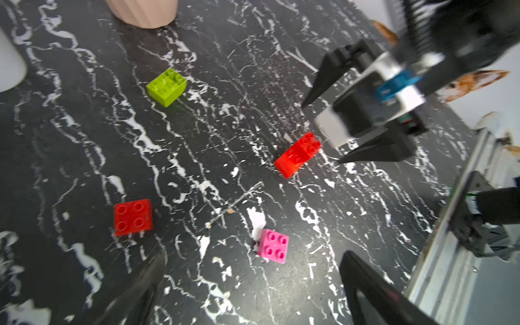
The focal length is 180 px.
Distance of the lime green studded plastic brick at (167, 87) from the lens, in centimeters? About 26.6 cm
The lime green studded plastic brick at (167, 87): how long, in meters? About 0.052 m
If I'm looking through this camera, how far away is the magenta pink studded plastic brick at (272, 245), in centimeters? About 23.1 cm
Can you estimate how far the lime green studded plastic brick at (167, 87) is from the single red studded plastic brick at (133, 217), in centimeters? About 17.1 cm
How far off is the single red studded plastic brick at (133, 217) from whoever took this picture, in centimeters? About 20.1 cm
